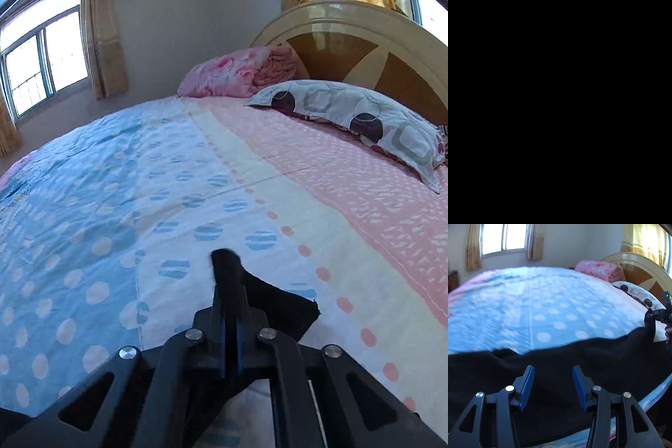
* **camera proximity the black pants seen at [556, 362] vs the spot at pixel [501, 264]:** the black pants seen at [556, 362]
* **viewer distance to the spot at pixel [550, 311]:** 30.2 centimetres
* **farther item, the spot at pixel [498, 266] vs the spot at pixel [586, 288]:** the spot at pixel [498, 266]
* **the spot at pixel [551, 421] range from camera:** 10.4 centimetres
